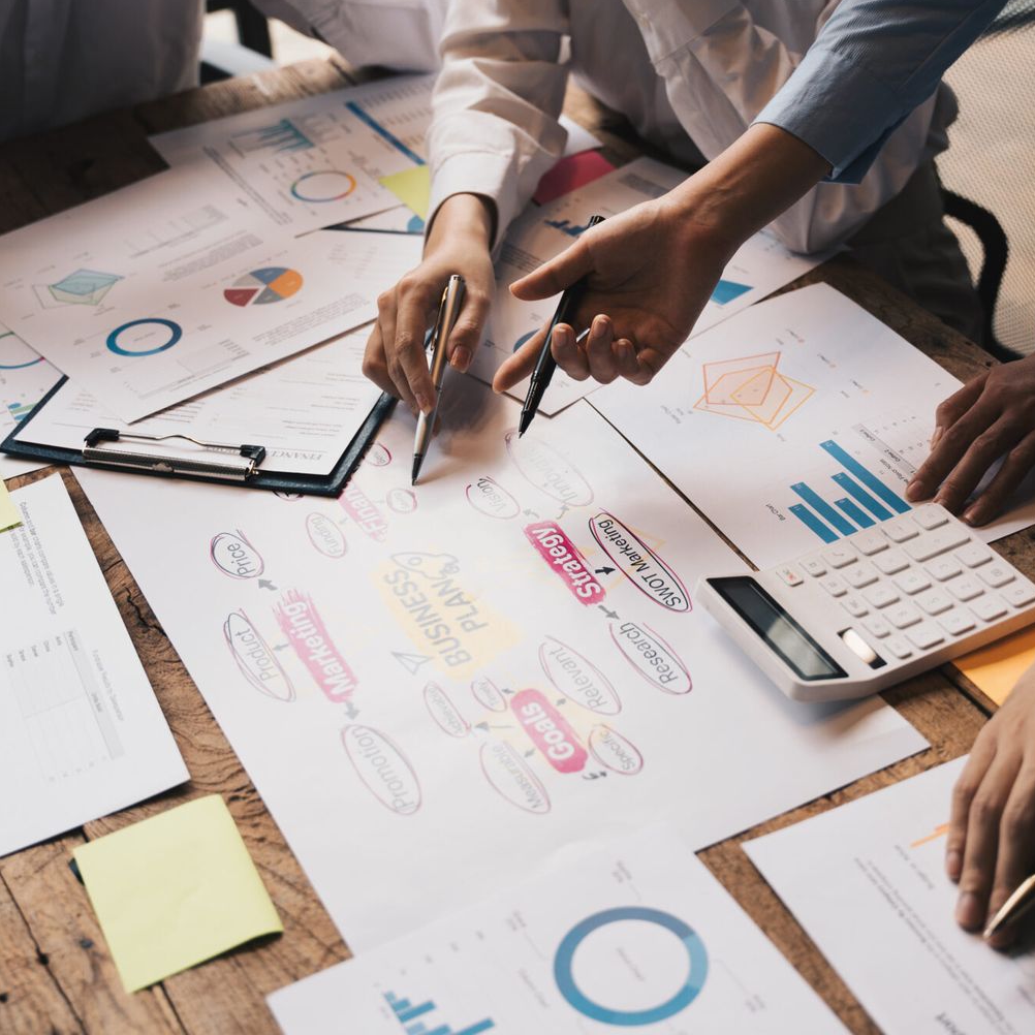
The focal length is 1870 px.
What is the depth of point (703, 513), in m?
1.021
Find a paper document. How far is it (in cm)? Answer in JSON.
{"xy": [472, 659], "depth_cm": 93.2}
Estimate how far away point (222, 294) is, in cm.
122.9
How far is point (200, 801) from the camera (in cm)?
87.2
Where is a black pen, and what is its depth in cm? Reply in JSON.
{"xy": [550, 344], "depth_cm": 105.0}
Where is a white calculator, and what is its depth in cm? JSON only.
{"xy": [873, 605], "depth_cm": 94.1}
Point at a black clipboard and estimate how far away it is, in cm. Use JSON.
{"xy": [200, 455], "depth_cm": 106.7}
